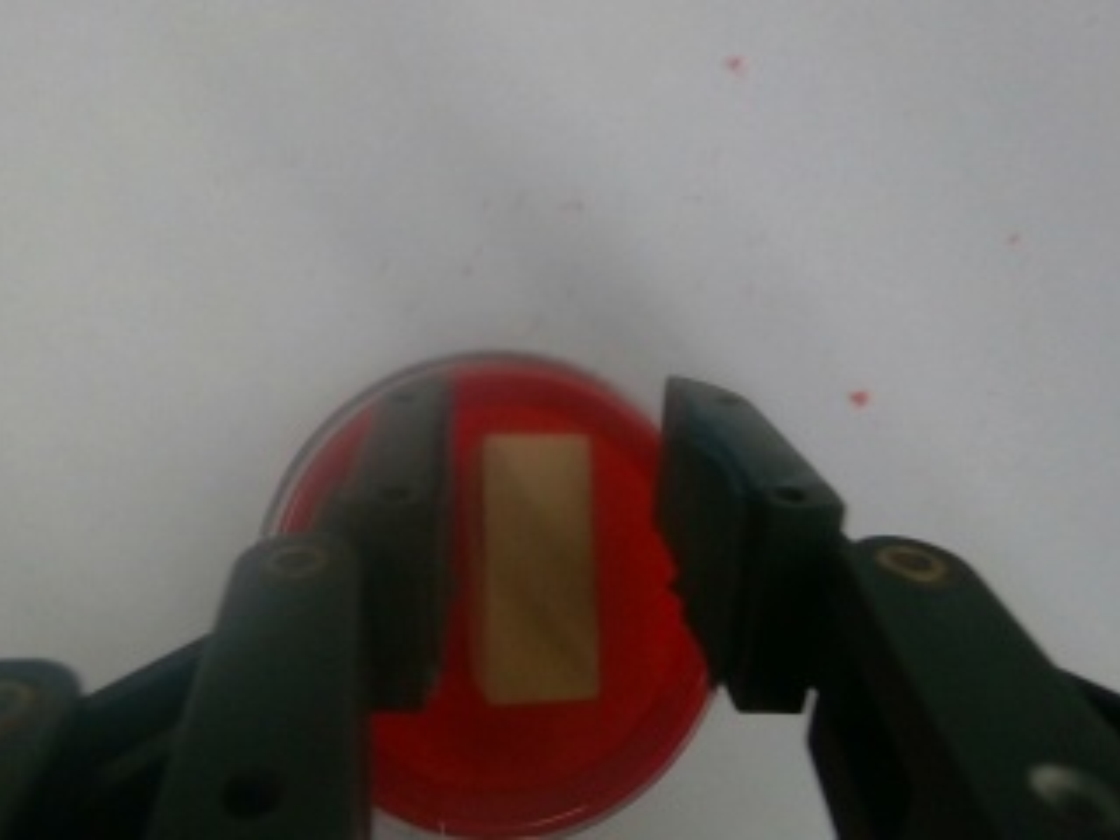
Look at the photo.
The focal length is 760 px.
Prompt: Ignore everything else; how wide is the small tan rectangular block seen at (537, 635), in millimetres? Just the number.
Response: 19

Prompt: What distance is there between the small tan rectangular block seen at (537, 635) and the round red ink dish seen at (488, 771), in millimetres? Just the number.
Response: 23

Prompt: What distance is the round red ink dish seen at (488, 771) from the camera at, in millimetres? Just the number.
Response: 122

